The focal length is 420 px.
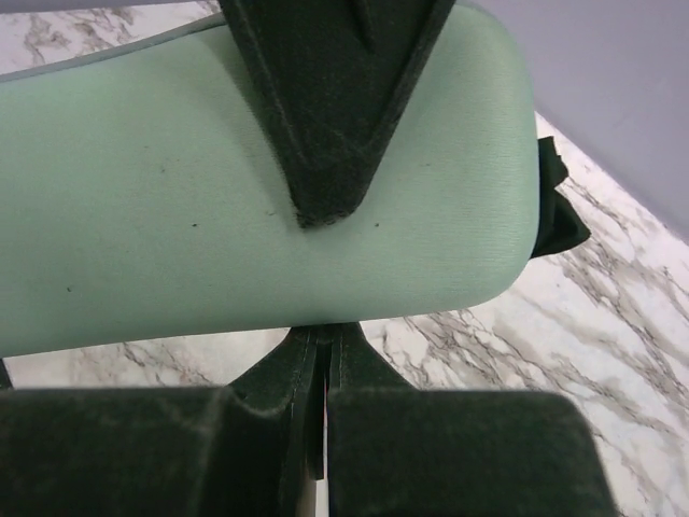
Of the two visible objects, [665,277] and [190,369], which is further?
[665,277]

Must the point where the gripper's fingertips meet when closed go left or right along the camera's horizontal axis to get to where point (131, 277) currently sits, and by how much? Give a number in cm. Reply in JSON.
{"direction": "left", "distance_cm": 4.5}

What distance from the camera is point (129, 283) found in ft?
0.33

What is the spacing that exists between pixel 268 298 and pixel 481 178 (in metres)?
0.06

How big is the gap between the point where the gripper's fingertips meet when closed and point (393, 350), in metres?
0.22

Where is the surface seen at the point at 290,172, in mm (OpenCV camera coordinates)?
(-12, -18, 89)

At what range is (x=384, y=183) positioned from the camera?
3.72 inches

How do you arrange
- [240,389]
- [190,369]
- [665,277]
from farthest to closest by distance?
[665,277]
[190,369]
[240,389]

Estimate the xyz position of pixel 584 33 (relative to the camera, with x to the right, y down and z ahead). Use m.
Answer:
(0.324, -0.311, 0.572)

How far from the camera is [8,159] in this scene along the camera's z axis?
9.4cm

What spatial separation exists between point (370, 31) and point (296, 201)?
36 mm

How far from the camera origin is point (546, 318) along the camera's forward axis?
1.374 feet

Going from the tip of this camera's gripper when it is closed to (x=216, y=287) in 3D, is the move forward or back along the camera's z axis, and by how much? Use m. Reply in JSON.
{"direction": "back", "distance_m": 0.049}

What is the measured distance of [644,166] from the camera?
57.8cm

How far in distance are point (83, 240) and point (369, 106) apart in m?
0.07

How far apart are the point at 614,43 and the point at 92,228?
67.1 centimetres

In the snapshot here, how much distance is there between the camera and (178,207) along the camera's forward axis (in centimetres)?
9.6

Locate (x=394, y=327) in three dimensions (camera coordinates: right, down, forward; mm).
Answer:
(41, 58, 366)

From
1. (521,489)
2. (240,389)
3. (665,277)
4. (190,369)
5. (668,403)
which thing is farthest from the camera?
(665,277)

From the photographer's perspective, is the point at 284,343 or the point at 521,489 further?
the point at 284,343

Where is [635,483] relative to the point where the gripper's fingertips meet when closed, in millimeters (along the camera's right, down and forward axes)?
(243, 163, 194)

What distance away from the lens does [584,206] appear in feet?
1.78

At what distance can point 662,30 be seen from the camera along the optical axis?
1.666 ft

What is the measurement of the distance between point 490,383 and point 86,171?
0.34 m

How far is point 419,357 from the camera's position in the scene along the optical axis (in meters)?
0.36

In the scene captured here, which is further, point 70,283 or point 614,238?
point 614,238

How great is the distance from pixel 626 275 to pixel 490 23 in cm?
50.0
